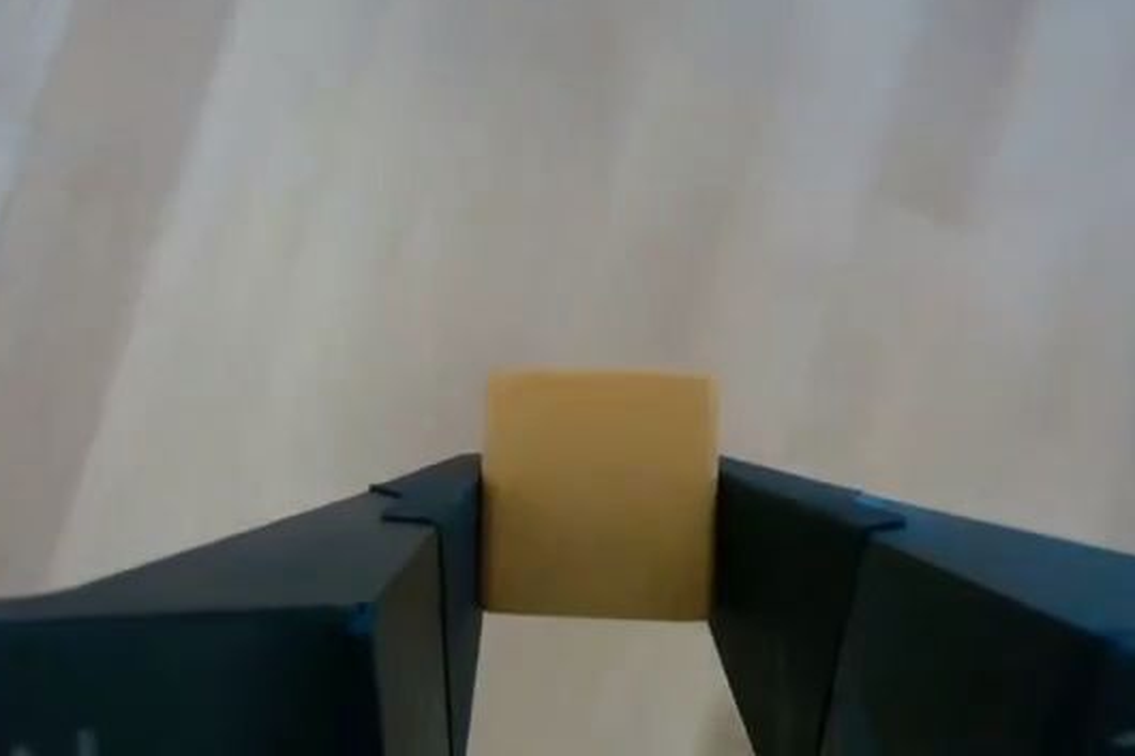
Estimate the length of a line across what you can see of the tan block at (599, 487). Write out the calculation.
True span ~ 3.1 cm
Endpoints: (595, 614), (603, 372)
Span in the image = sqrt((603 - 595)**2 + (614 - 372)**2) = 242 px
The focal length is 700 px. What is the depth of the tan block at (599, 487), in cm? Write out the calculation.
Distance from the camera = focal length * true span / span in the image = 700 * 3.1 / 242 = 9.0 cm
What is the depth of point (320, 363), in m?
0.23
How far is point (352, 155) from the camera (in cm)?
23.7
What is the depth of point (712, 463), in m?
0.09
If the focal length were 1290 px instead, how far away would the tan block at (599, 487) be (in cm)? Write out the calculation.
Distance from the camera = focal length * true span / span in the image = 1290 * 3.1 / 242 = 16.5 cm
